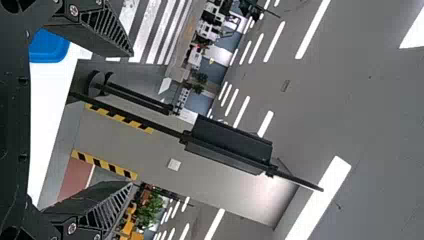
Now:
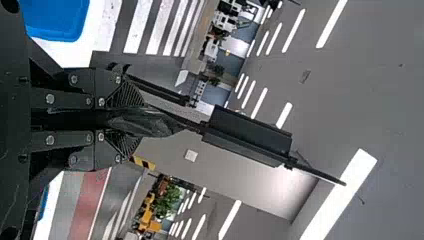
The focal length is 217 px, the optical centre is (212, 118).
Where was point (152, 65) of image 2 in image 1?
[135, 73]
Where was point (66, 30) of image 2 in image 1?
[51, 52]
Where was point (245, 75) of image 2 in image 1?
[228, 83]
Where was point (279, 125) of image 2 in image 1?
[261, 133]
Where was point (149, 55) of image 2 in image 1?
[132, 63]
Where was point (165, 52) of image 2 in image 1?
[148, 60]
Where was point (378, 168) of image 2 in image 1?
[351, 174]
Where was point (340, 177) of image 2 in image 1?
[318, 183]
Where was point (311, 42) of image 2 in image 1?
[291, 53]
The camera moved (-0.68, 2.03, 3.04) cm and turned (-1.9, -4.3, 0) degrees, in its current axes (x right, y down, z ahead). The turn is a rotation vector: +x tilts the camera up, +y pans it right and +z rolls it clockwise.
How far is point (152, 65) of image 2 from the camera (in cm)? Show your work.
Match in image 1: (135, 73)
Lens distortion: small
With the camera's turn undone = (135, 73) rotated by (1.9, 4.3, 0) degrees = (152, 67)
Parallax in y = 67 - 65 = 2 px, too small to triangulate
Depth ≈ 355.5 cm
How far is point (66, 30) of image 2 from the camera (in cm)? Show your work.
Match in image 1: (51, 52)
Lens distortion: small
With the camera's turn undone = (51, 52) rotated by (1.9, 4.3, 0) degrees = (73, 48)
Parallax in y = 48 - 30 = 18 px
Pixels from centre = 48 - 118 = -70 px
Depth = (focal length × move down - pixels from centre × move ahead) / parallax = (217 × 2.03 - (-70) × 3.04) / 18 = (440.51 - (-212.8)) / 18 = 653.31 / 18 = 36.3 cm
